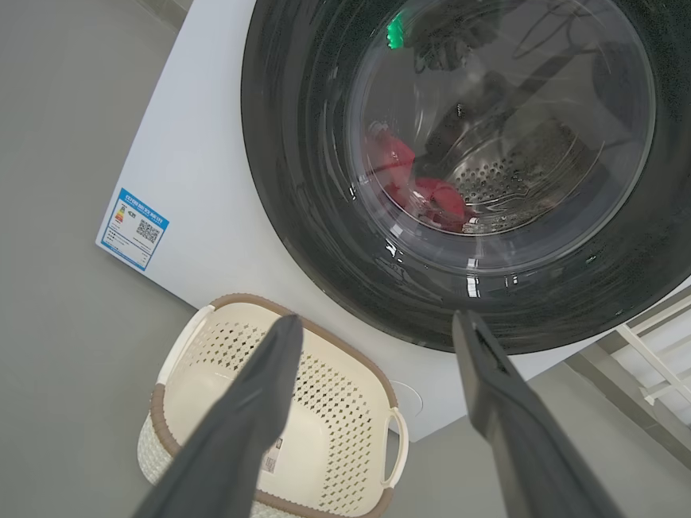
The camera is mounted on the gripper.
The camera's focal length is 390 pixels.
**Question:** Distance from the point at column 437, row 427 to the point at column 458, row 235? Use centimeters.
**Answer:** Close to 31.8 centimeters.

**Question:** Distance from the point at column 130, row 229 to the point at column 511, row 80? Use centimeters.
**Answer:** Close to 47.1 centimeters.

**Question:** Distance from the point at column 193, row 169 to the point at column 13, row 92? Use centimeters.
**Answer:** Close to 43.4 centimeters.

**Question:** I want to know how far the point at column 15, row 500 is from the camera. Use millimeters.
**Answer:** It's about 354 millimeters away.

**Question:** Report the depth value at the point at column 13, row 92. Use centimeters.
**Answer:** It's about 63.3 centimeters away.

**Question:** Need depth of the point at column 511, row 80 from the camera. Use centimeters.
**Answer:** Estimated at 37.2 centimeters.

